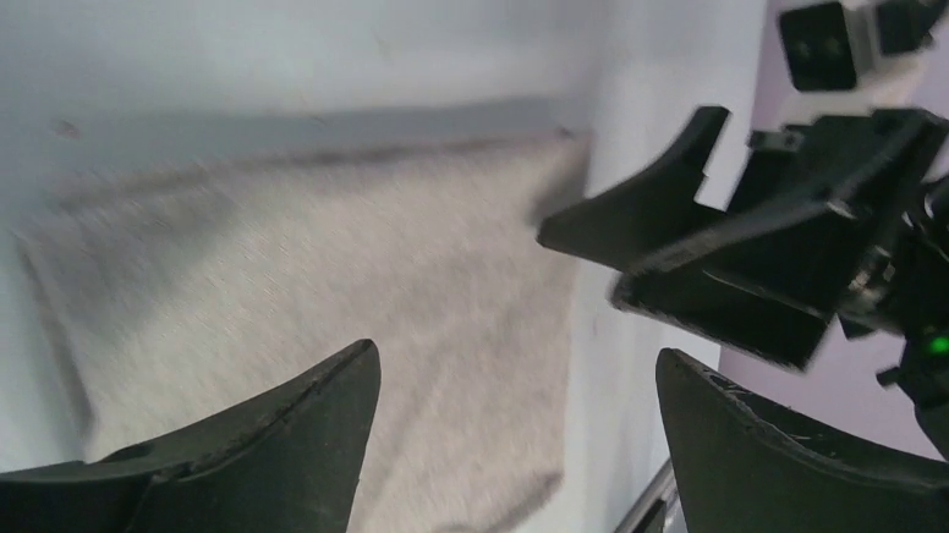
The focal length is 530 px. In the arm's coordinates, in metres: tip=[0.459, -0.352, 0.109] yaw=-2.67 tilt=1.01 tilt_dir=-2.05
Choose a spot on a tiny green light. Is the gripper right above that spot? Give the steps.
Tiny green light: at (941, 345)
Going straight down, the gripper lands at: (327, 290)
Offset right in the picture ≈ 0.208 m
Offset up in the picture ≈ -0.046 m
Picture right, in the arm's axes = (cos(yaw), sin(yaw)) = (cos(-2.67), sin(-2.67)) = (-0.891, -0.454)
Picture up, in the arm's axes = (-sin(yaw), cos(yaw)) = (0.454, -0.891)
Move = offset right × picture right + offset up × picture up = 0.208 × (-0.891, -0.454) + (-0.046) × (0.454, -0.891) = (-0.206, -0.053) m
New position = tip + move = (0.459, -0.352) + (-0.206, -0.053) = (0.253, -0.405) m
Length of the move = √((-0.206)² + (-0.053)²) = 0.213 m
Lined up (within 0.02 m)? 0.213 ≥ 0.02, so no
